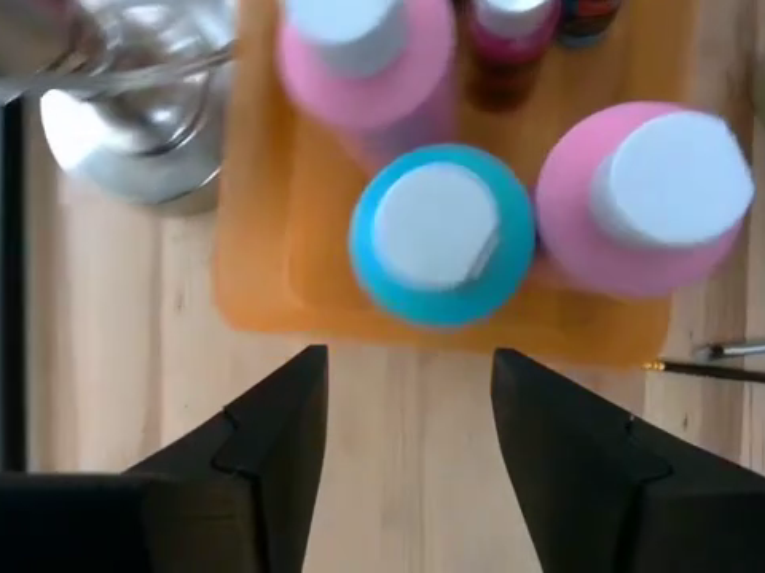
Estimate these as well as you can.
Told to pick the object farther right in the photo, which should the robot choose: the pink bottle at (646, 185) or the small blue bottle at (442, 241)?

the pink bottle

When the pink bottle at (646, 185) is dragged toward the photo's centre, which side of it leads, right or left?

left

